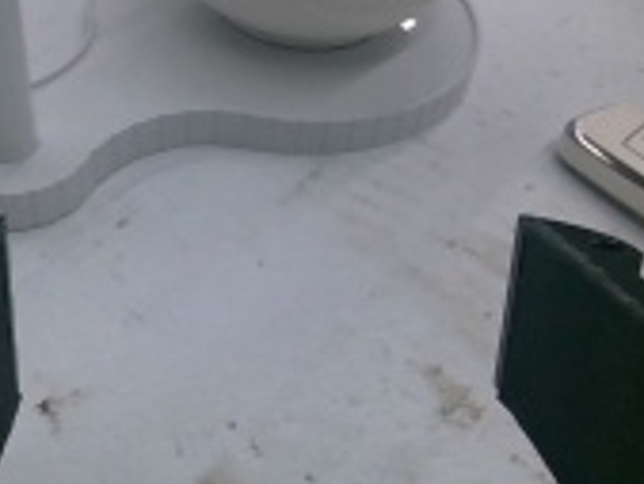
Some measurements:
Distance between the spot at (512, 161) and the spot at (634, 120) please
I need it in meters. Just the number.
0.048

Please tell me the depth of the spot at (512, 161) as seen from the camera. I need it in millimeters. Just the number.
333

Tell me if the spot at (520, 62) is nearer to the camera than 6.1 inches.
No

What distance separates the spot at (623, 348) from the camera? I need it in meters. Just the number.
0.091

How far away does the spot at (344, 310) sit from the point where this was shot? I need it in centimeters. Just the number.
26.6

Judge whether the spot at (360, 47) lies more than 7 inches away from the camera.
Yes

